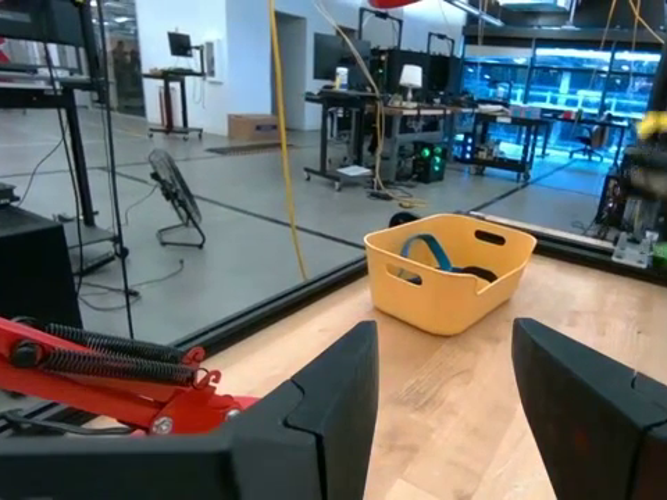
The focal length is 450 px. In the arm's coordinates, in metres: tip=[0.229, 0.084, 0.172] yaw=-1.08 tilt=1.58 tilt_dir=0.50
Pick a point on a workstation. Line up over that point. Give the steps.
Workstation: at (510, 409)
Going straight down, the gripper lands: below the image
Error right in the image ≈ 0.096 m
Error up in the image ≈ 0.207 m
Image right, in the arm's axes = (cos(yaw), sin(yaw)) = (cos(-1.08), sin(-1.08)) = (0.471, -0.882)
Image up, in the arm's axes = (-sin(yaw), cos(yaw)) = (0.882, 0.471)
Move = error right · image right + error up · image up = 0.096 · (0.471, -0.882) + 0.207 · (0.882, 0.471) = (0.228, 0.013) m
Target = tip + move = (0.229, 0.084) + (0.228, 0.013) = (0.457, 0.097) m
Length of the move = √(0.228² + 0.013²) = 0.228 m
Lined up to begin with (within 0.02 m)? 0.228 ≥ 0.02, so no
